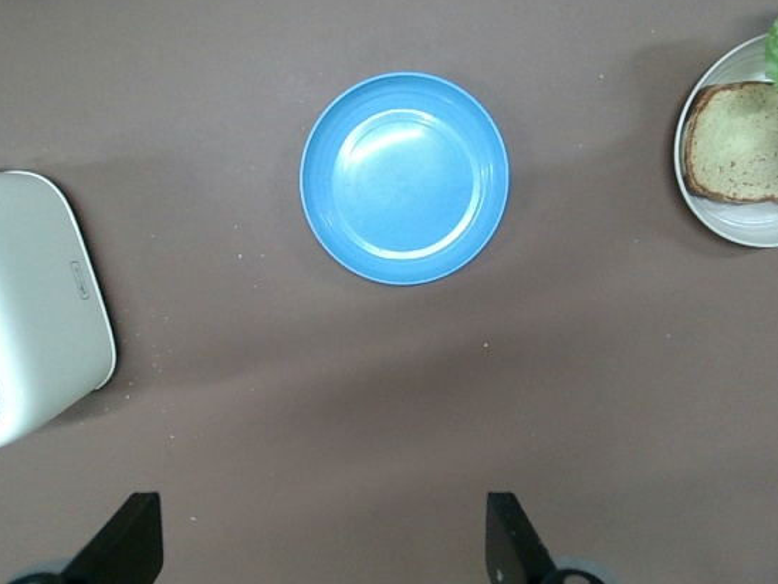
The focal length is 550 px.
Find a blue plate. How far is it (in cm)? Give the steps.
Pixel: (405, 157)
Edges: (329, 253), (478, 104)
Apparent span = √((478 − 329)² + (253 − 104)²) = 211 px
Real span ≈ 19.8 cm
Depth = focal length × real span / apparent span = 550 × 19.8 / 211 = 51.6 cm
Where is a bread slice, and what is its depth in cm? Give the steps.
Pixel: (746, 152)
Edges: (746, 81), (746, 202)
Apparent span = 202 − 81 = 121 px
Real span ≈ 11.1 cm
Depth = focal length × real span / apparent span = 550 × 11.1 / 121 = 50.5 cm
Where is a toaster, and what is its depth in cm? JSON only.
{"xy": [4, 310], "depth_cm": 41.6}
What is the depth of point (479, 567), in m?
0.627
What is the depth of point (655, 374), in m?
0.582
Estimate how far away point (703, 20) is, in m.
0.515
